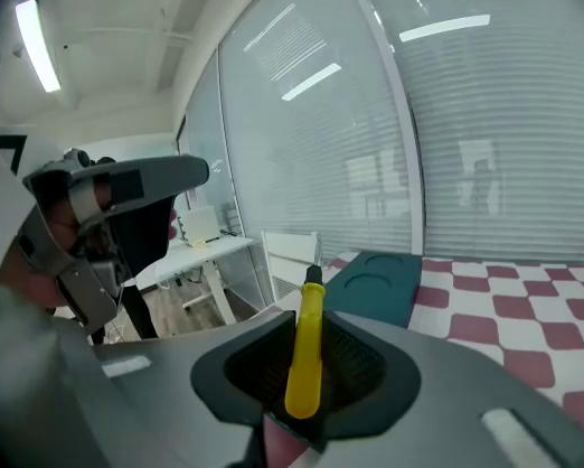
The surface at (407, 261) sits 286 mm from the camera.
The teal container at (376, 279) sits 261 mm from the camera.
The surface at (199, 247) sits 1025 mm from the camera.
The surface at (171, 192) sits 97 mm from the camera.
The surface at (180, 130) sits 1963 mm from the camera.
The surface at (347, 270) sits 314 mm from the camera.
